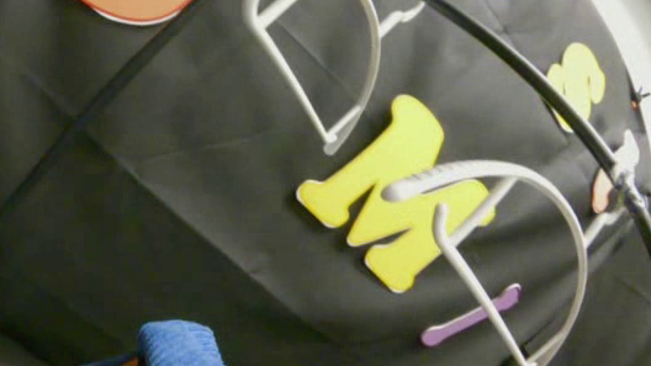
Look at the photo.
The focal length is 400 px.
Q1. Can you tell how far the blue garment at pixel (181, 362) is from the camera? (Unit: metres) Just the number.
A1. 0.116

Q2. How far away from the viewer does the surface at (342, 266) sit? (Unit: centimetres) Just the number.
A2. 69.7

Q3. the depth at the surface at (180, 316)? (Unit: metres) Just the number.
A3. 0.657

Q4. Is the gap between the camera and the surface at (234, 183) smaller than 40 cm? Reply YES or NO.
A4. NO

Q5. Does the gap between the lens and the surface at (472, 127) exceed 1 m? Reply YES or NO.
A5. NO

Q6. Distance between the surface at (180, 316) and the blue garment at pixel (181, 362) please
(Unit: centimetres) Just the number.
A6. 61.8

